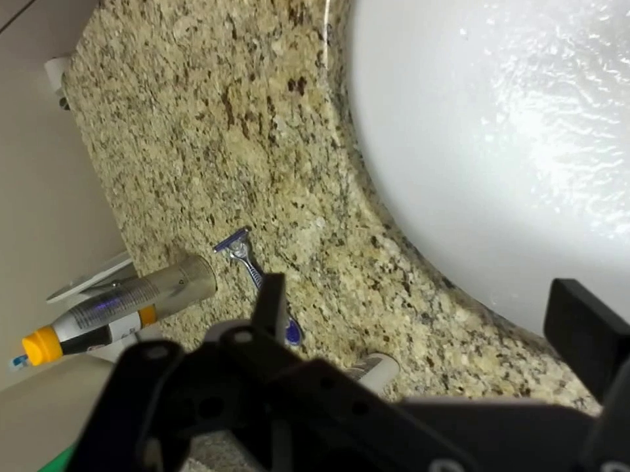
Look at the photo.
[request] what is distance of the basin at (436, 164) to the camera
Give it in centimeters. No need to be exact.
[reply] 34 centimeters.
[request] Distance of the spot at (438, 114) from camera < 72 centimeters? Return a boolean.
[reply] True
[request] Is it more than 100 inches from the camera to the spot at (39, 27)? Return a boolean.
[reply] False
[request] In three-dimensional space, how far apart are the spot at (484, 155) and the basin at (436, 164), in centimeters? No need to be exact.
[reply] 4 centimeters.
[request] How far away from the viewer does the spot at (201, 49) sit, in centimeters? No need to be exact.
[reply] 43 centimeters.
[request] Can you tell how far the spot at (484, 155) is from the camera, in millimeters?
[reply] 317 millimeters.
